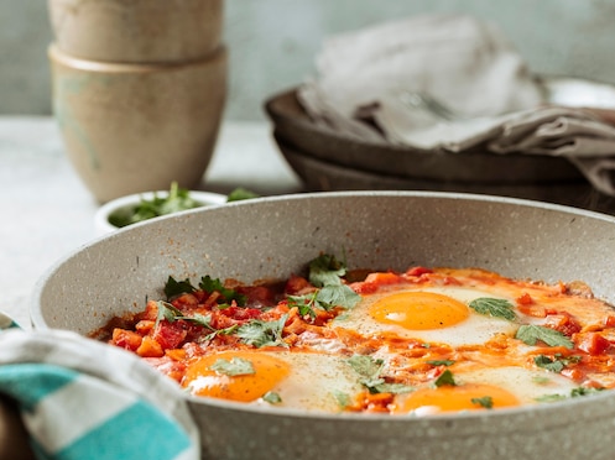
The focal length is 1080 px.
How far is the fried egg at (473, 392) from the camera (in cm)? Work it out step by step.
Opposite edges: (396, 398), (576, 384)
Physical size: about 30.8 cm
Apparent size = sqrt((576 - 396)^2 + (398 - 384)^2) = 181 px
Depth = focal length * physical size / apparent size = 1080 * 30.8 / 181 = 183.8 cm
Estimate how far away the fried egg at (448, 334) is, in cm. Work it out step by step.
Opposite edges: (331, 325), (518, 325)
Physical size: about 38.3 cm
Apparent size = 518 - 331 = 187 px
Depth = focal length * physical size / apparent size = 1080 * 38.3 / 187 = 221.2 cm
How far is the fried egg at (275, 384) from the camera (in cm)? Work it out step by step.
Opposite edges: (184, 377), (363, 390)
Physical size: about 30.7 cm
Apparent size = sqrt((363 - 184)^2 + (390 - 377)^2) = 179 px
Depth = focal length * physical size / apparent size = 1080 * 30.7 / 179 = 185.2 cm
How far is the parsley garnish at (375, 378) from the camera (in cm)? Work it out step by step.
Opposite edges: (354, 354), (399, 394)
Physical size: about 10.8 cm
Apparent size = sqrt((399 - 354)^2 + (394 - 354)^2) = 60 px
Depth = focal length * physical size / apparent size = 1080 * 10.8 / 60 = 194.4 cm
